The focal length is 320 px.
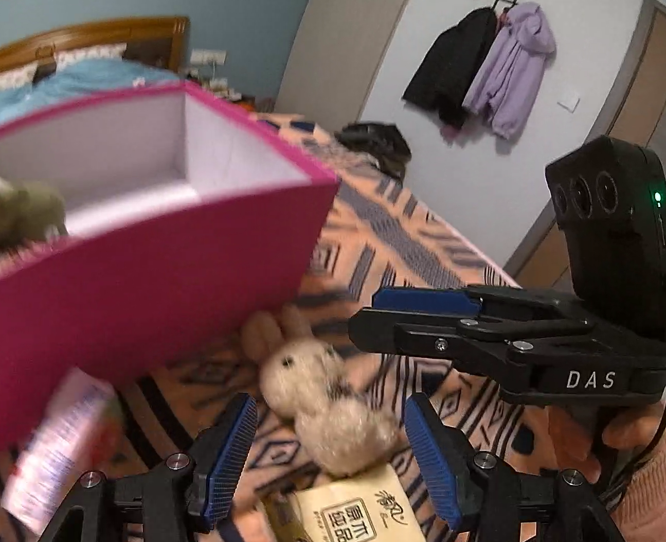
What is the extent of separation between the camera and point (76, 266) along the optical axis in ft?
0.270

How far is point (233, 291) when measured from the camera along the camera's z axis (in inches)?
6.36

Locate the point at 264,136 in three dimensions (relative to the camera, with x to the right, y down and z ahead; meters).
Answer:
(-0.046, -0.094, 0.201)

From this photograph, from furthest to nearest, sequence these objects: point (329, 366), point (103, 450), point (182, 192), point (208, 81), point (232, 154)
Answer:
point (208, 81) > point (182, 192) > point (232, 154) > point (329, 366) > point (103, 450)

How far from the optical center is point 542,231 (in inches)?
44.09

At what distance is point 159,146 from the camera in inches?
11.02

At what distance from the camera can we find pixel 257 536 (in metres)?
0.108

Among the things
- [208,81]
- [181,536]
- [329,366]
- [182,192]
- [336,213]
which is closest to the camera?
[181,536]

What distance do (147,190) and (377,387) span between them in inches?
10.83

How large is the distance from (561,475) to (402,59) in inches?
71.33

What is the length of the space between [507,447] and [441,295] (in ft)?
0.458

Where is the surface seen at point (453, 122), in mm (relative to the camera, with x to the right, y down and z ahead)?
(524, -674, 1228)

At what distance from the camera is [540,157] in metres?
1.053

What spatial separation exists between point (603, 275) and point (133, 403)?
0.247 meters

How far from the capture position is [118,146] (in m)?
0.244

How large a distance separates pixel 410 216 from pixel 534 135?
3.612ft

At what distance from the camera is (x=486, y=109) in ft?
3.644

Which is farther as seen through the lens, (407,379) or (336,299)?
(336,299)

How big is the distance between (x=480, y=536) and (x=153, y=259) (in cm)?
13.4

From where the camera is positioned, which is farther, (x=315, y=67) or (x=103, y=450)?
(x=315, y=67)

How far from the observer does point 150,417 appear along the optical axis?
135 millimetres

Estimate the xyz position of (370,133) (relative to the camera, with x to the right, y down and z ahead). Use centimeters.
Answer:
(17.7, -66.4, 142.0)

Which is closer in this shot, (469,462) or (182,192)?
(469,462)
